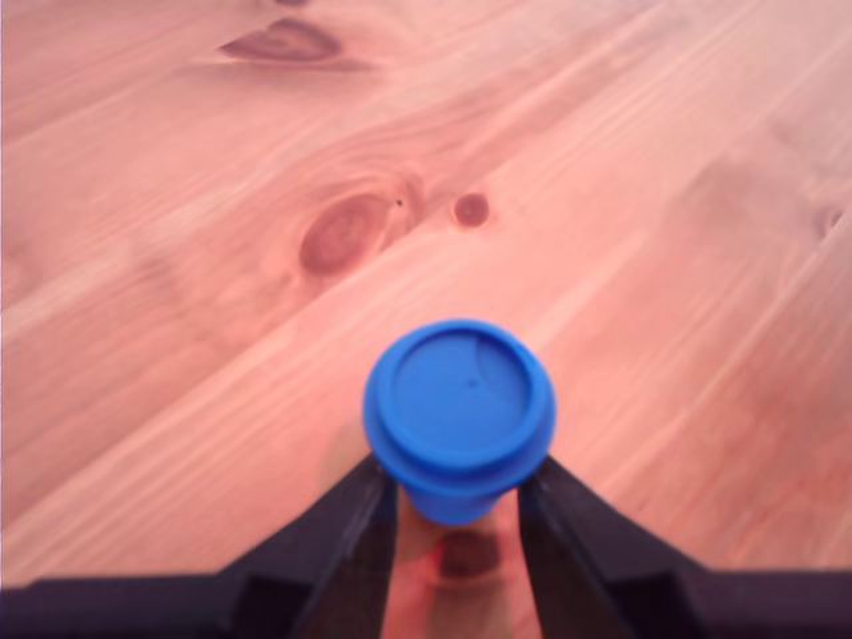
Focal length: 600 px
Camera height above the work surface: 6 in
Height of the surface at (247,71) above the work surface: 0 in
